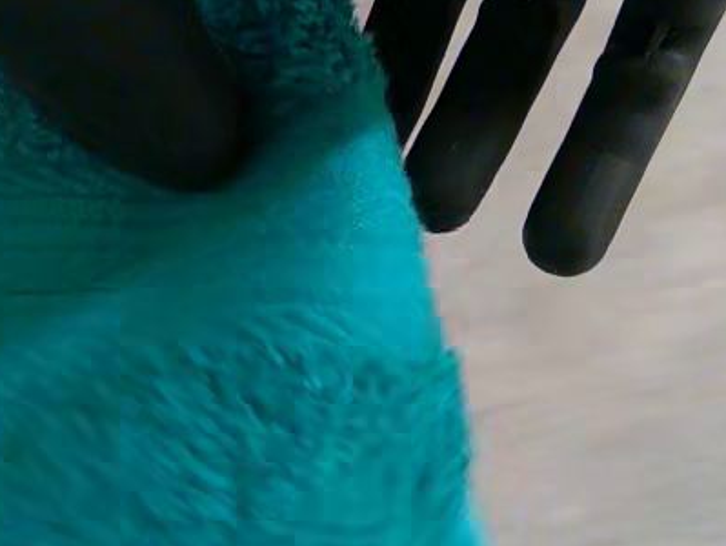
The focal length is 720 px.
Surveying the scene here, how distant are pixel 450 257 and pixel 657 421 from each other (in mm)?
219

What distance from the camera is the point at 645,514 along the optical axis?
0.611 metres

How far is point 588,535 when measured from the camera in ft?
2.019

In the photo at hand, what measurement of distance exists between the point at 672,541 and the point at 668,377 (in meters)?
0.142

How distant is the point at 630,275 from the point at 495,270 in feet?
0.355

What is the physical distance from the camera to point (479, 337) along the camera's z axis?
0.596 metres

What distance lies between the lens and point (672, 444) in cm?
60.2

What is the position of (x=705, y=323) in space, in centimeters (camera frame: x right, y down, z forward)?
(27.7, 4.0, 58.7)

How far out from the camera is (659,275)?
583mm

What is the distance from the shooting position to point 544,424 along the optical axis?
60.4 cm

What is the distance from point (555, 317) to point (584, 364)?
46 mm

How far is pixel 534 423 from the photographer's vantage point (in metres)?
0.604

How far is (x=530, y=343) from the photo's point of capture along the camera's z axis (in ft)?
1.952

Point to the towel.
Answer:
(135,441)

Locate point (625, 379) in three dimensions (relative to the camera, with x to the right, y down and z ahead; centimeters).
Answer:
(21.5, 8.7, 59.6)
